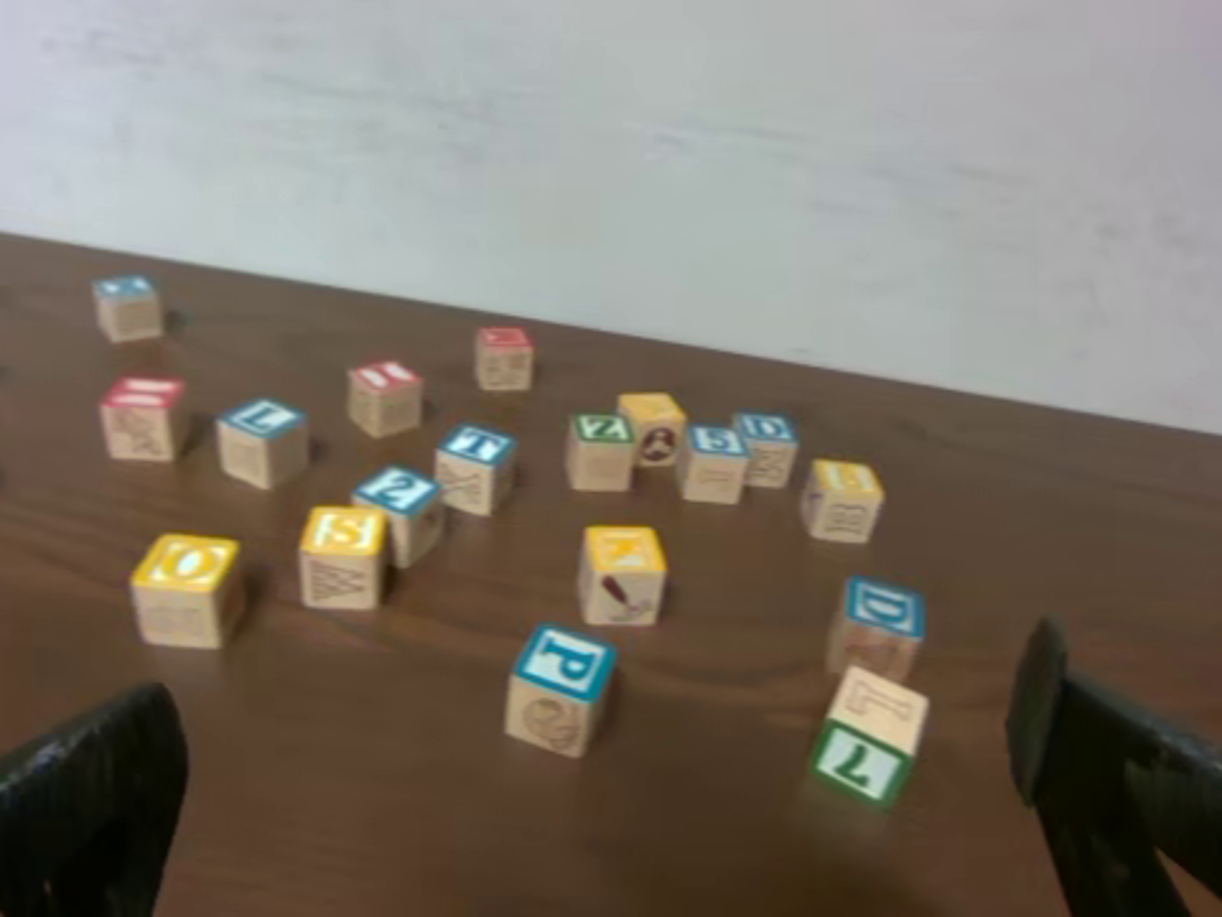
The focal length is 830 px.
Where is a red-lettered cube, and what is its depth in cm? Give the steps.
Position in the image: (146, 416)
Edges: (143, 378), (143, 459)
Span in the image = 459 - 378 = 81 px
Physical span ~ 4.0 cm
Depth = focal length * physical span / span in the image = 830 * 4.0 / 81 = 41.0 cm
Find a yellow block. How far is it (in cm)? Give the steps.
Position in the image: (184, 564)
Edges: (145, 559), (229, 567)
Span in the image = sqrt((229 - 145)**2 + (567 - 559)**2) = 84 px
Physical span ~ 3.1 cm
Depth = focal length * physical span / span in the image = 830 * 3.1 / 84 = 30.6 cm
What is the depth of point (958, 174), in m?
0.538
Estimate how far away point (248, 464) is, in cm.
39.5
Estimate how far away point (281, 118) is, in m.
0.565
